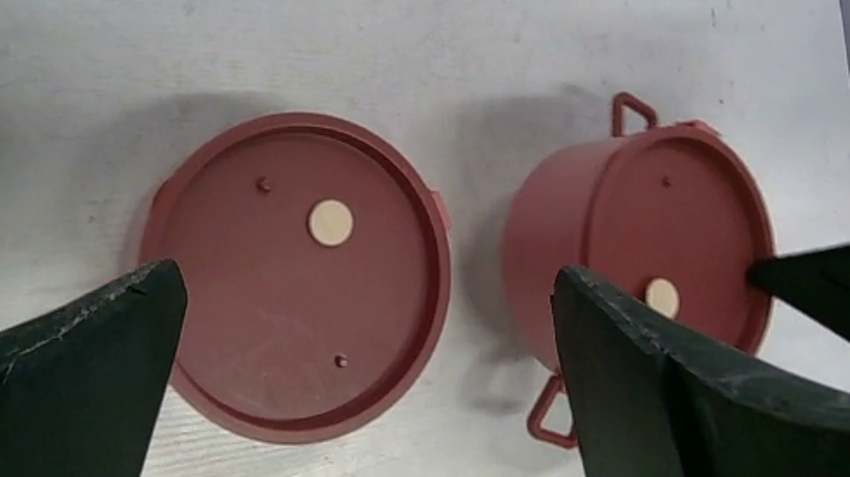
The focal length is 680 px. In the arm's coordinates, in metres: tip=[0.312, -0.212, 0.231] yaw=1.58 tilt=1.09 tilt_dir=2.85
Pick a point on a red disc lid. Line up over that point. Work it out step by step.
Red disc lid: pixel (304, 231)
Going straight down, the gripper lands at: (194, 283)
Offset right in the picture ≈ 0.048 m
Offset up in the picture ≈ 0.024 m
Picture right, in the arm's axes = (cos(yaw), sin(yaw)) = (cos(1.58), sin(1.58)) = (-0.009, 1.000)
Picture up, in the arm's axes = (-sin(yaw), cos(yaw)) = (-1.000, -0.009)
Move = offset right * picture right + offset up * picture up = 0.048 * (-0.009, 1.000) + 0.024 * (-1.000, -0.009) = (-0.024, 0.048) m
Goal = tip + move = (0.312, -0.212) + (-0.024, 0.048) = (0.288, -0.164) m
Distance to move = sqrt((-0.024)^2 + 0.048^2) = 0.054 m
Lined up before the move (within 0.02 m)? 0.054 >= 0.02, so no
